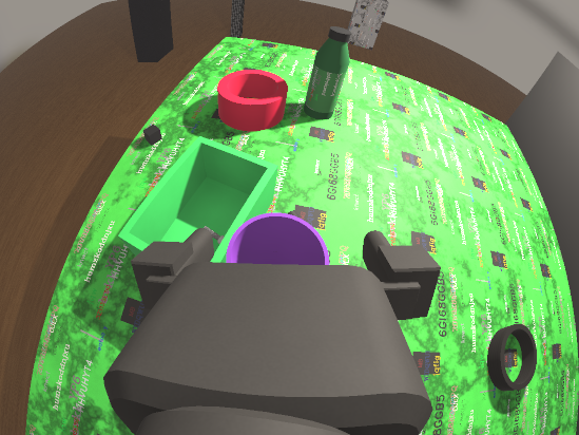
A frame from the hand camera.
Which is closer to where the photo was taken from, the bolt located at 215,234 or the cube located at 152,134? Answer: The bolt.
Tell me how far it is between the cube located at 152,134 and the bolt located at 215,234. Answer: 18.3 cm.
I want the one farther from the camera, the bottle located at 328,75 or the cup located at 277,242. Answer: The bottle.
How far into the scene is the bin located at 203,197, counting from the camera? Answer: 30.1 cm.
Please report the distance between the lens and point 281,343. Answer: 5.4 cm.
